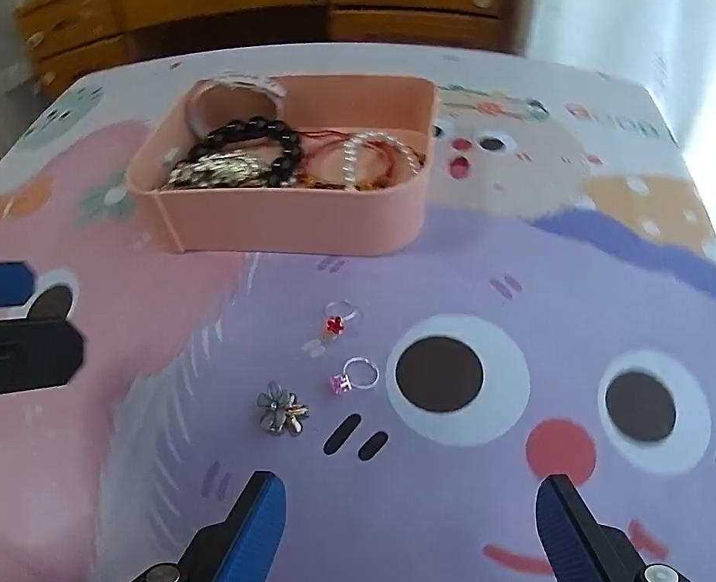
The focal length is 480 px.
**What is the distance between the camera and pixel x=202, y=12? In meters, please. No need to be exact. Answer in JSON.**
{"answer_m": 0.87}

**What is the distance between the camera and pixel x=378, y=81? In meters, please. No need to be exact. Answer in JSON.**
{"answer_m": 0.31}

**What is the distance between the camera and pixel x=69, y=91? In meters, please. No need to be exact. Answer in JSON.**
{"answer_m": 0.48}

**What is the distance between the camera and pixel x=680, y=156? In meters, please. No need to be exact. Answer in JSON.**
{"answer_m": 0.32}

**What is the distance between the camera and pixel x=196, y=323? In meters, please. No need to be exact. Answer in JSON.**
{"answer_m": 0.25}

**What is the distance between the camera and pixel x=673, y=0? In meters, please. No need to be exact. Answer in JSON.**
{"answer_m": 0.31}

